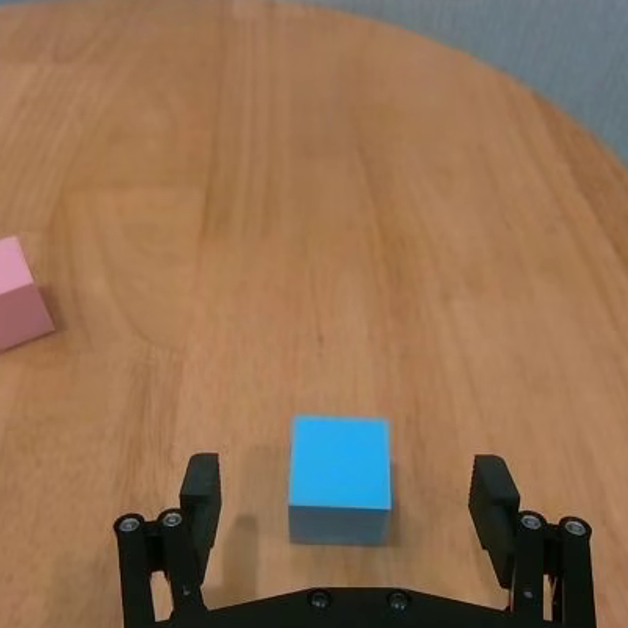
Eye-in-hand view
Input: At what distance from the camera does the block at (x=342, y=473) appear?
A: 14.7 inches
B: 7.3 inches
Output: B
Input: Do you know how wide the block at (x=342, y=473) is?
A: 0.6 inches
B: 2.4 inches
C: 1.2 inches
Output: C
